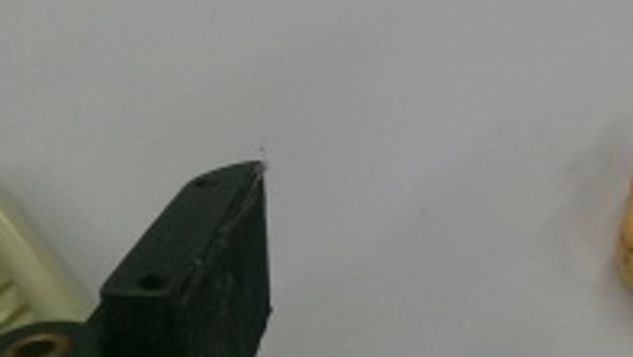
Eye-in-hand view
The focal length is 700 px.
Depth to the spot at 393,274, please. In cm, please. 20.0 cm
Depth to the spot at 358,11, please. In cm, please. 25.9 cm
Depth to the spot at 432,207, please. In cm, please. 21.0 cm
Depth to the spot at 512,207, please. In cm, please. 20.7 cm
